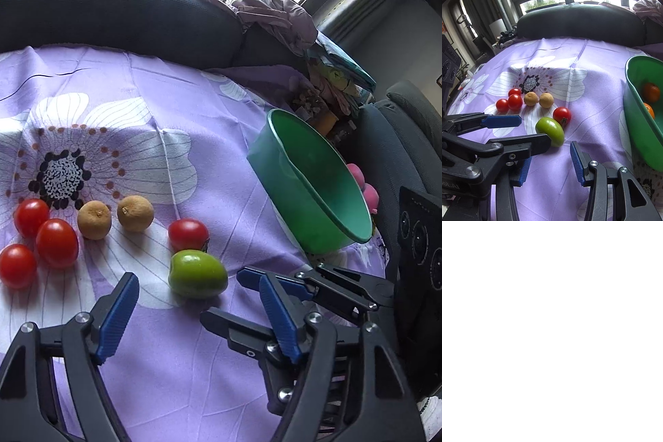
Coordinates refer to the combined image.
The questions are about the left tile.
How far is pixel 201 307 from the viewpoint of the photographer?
0.461 ft

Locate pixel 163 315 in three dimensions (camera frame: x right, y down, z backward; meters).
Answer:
(-0.038, 0.063, -0.126)

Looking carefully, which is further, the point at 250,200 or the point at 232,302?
the point at 250,200

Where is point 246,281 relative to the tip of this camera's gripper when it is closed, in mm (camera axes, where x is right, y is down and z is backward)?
(32, 11, -24)

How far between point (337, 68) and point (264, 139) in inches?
22.64

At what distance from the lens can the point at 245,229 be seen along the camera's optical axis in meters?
0.175

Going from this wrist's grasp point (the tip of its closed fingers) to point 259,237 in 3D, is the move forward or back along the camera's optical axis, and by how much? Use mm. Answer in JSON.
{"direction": "forward", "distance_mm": 45}

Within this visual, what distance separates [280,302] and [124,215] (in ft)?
0.367

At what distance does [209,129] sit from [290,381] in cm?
28.6

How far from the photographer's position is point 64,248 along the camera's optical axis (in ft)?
0.309

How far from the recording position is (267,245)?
17.2cm

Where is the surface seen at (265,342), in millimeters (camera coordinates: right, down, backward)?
(24, 63, -94)

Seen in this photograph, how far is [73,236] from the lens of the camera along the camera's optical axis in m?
0.101

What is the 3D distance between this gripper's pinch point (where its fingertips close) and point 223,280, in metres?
0.017

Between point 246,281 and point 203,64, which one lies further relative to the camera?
point 203,64

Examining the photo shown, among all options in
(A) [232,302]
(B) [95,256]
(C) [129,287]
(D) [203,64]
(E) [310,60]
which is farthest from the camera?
(E) [310,60]

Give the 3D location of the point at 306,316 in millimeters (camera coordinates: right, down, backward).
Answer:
(39, 42, -81)

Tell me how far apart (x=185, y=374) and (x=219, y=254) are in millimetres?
97

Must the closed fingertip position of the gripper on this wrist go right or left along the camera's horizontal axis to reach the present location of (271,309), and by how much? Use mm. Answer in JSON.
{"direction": "right", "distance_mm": 39}

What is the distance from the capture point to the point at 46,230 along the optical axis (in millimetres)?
88

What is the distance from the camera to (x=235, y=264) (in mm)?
168

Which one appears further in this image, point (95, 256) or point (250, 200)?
point (250, 200)

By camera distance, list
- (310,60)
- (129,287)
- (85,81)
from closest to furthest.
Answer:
(129,287) < (85,81) < (310,60)

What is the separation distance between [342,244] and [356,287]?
0.074 m

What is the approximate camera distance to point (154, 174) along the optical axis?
0.163 metres

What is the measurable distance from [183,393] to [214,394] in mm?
20

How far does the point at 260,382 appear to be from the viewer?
0.389 ft
